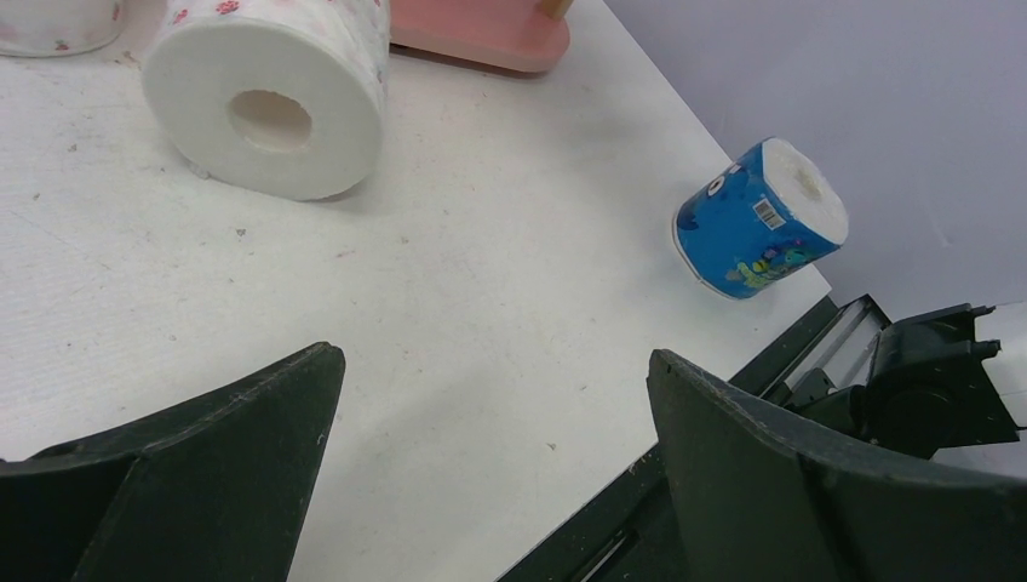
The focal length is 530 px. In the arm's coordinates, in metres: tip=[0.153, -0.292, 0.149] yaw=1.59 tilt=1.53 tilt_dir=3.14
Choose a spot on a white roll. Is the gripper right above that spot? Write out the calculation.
White roll: at (47, 27)
Where the gripper would land: (355, 483)
Offset right in the image ≈ -0.202 m
Offset up in the image ≈ 0.189 m
Image right, in the arm's axes = (cos(yaw), sin(yaw)) = (cos(1.59), sin(1.59)) = (-0.019, 1.000)
Image up, in the arm's axes = (-sin(yaw), cos(yaw)) = (-1.000, -0.019)
Move = offset right × image right + offset up × image up = -0.202 × (-0.019, 1.000) + 0.189 × (-1.000, -0.019) = (-0.185, -0.206) m
Target = tip + move = (0.153, -0.292) + (-0.185, -0.206) = (-0.032, -0.498) m
Length of the move = √((-0.185)² + (-0.206)²) = 0.277 m
Lined up (within 0.02 m)? 0.277 ≥ 0.02, so no
